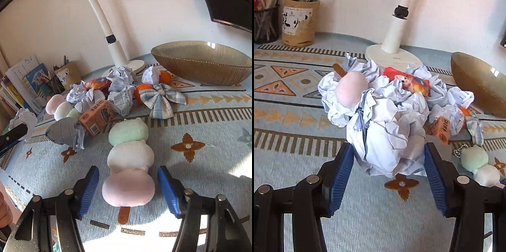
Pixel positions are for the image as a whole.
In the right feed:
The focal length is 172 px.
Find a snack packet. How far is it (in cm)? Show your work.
Location: (408, 80)
Opposite edges: (382, 73), (429, 89)
Span in pixels = √((429 - 382)² + (89 - 73)²) = 50 px
Actual span ≈ 8.7 cm
Distance from the camera = focal length × actual span / span in pixels = 172 × 8.7 / 50 = 29.9 cm
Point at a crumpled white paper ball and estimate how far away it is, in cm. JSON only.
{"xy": [389, 139], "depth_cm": 10.8}
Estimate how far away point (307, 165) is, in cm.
17.6
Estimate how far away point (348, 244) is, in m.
0.121
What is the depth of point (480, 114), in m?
0.375
